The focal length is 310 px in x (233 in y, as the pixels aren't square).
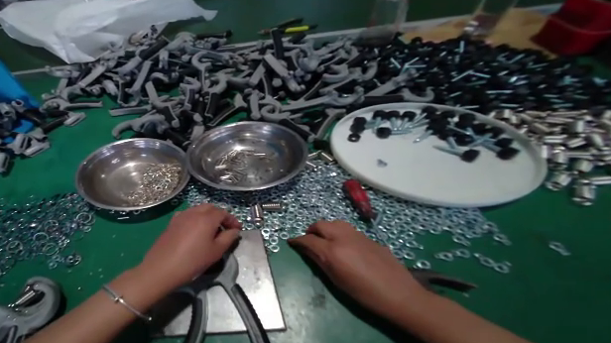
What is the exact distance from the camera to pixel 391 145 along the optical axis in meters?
0.597

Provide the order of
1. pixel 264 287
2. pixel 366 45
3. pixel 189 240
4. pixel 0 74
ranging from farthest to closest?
pixel 366 45 → pixel 0 74 → pixel 264 287 → pixel 189 240

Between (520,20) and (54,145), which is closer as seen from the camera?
(54,145)

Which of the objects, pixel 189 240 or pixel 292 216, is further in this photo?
pixel 292 216

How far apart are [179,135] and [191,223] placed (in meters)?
0.290

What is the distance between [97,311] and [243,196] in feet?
0.950

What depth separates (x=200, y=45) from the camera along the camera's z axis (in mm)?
719

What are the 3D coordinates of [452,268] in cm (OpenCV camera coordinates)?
(15.6, 15.0, 45.6)

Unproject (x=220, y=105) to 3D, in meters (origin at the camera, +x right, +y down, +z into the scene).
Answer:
(-0.176, -0.188, 0.628)

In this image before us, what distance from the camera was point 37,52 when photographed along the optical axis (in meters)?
0.852

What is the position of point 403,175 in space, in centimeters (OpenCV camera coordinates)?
(13.4, 0.5, 55.0)

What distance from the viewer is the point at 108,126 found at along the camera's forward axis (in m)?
0.604

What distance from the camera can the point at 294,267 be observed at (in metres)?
0.427

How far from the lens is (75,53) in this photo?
2.146 feet

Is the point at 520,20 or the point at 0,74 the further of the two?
the point at 520,20

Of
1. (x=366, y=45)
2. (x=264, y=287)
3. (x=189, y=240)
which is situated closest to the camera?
(x=189, y=240)

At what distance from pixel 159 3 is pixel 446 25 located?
774 mm

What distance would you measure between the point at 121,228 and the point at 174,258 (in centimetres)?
21.6

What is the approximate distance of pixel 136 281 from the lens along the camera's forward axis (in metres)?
0.253

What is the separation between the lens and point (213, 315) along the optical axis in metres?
0.361

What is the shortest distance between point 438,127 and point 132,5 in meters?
0.854

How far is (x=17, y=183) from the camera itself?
0.455m

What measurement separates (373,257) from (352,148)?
26.7cm
